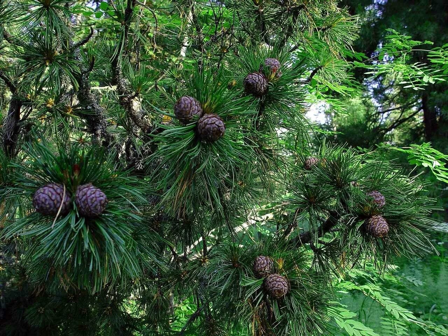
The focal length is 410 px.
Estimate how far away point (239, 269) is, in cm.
83.9
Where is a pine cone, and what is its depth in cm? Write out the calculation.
Pixel: (51, 200)
Endpoints: (33, 199), (70, 200)
Size in pixels = √((70 − 33)² + (200 − 199)²) = 37 px
True size ≈ 5.8 cm
Depth = focal length × true size / size in pixels = 410 × 5.8 / 37 = 64.3 cm
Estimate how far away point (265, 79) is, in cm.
77.5
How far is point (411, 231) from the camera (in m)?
0.853
